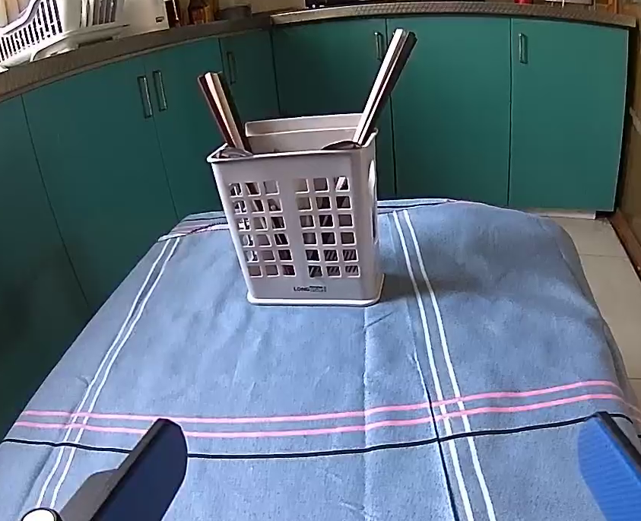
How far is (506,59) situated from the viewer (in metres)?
1.38

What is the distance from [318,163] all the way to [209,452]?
0.788 ft

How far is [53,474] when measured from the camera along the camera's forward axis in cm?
30.2

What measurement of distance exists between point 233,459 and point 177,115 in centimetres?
99.4

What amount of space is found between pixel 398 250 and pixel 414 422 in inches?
9.57

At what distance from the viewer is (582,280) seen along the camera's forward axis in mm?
443

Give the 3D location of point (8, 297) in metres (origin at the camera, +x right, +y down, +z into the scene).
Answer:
(-0.534, 0.052, 0.665)

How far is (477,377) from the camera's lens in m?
0.34

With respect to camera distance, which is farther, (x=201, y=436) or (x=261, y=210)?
(x=261, y=210)

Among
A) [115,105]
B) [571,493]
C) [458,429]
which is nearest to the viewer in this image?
[571,493]

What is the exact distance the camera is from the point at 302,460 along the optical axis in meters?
0.30

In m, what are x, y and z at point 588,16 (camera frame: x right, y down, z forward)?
(0.843, -0.826, 1.201)

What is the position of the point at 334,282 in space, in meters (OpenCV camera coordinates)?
(0.013, 0.021, 0.441)

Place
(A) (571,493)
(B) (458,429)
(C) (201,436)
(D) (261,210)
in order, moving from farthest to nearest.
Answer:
(D) (261,210), (C) (201,436), (B) (458,429), (A) (571,493)

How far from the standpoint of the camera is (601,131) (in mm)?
1386

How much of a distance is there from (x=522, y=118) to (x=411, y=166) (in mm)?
444

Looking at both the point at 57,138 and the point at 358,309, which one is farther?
the point at 57,138

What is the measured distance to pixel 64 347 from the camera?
31.19 inches

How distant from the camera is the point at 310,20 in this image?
4.905ft

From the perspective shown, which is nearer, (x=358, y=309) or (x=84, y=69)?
(x=358, y=309)

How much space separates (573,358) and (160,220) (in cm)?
97.1

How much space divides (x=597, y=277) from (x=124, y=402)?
134.3cm

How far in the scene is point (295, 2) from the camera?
1.92m
